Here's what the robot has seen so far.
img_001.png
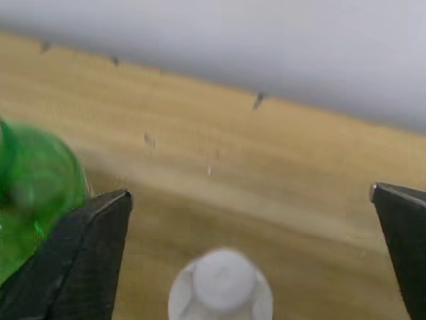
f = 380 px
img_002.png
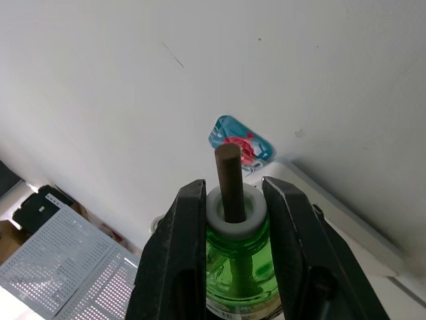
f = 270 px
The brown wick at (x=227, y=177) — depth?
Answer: Estimated at 0.081 metres.
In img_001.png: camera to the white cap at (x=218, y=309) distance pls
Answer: Looks like 0.086 metres.
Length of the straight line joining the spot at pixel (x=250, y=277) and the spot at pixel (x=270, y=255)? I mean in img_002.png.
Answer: I'd say 0.011 metres.
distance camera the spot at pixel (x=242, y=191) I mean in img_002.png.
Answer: That's 0.085 metres.
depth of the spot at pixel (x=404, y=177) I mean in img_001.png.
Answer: Depth: 0.134 metres.
